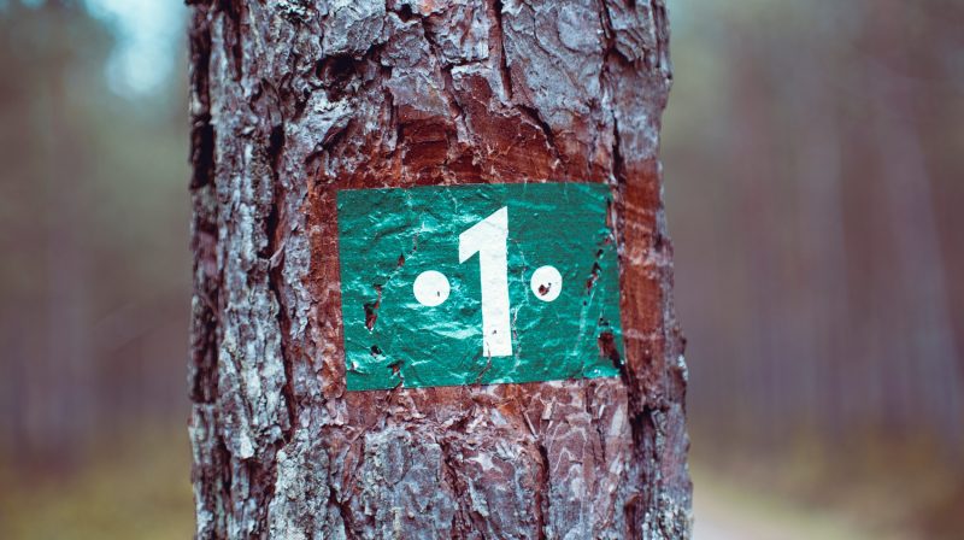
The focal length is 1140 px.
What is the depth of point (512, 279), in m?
0.604
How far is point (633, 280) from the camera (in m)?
0.642
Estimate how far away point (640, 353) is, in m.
0.643
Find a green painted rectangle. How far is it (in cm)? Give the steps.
Location: (448, 293)
Edges: (342, 286), (617, 283)
Size in the image = sqrt((617 - 342)^2 + (286 - 283)^2) = 275 px
Real size ≈ 14.5 cm
Distance = focal length * real size / size in the image = 1140 * 14.5 / 275 = 60.1 cm
